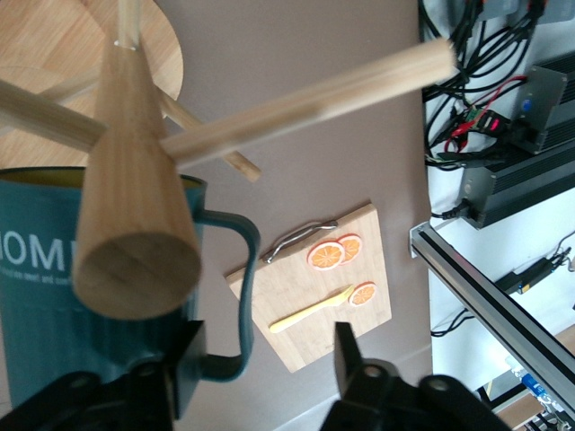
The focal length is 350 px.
Operator: What left-right shift would put the TCP in line with the handle at column 218, row 368, in centimeters? Round it. Use a full sentence.
Robot: For the fingers to line up with the handle at column 218, row 368, the hand should shift 2 centimetres to the left.
Operator: What left-right shift would put the TCP in line with the cup, in centimeters? Round it. Use a full sentence.
Robot: For the fingers to line up with the cup, the hand should shift 7 centimetres to the left.
Operator: Tell me how much farther the gripper must advance to line up with the rectangular bamboo cutting board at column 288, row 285. In centimeters, please. Round it. Use a full sentence.
Robot: To be level with the rectangular bamboo cutting board, the gripper must still advance 36 centimetres.
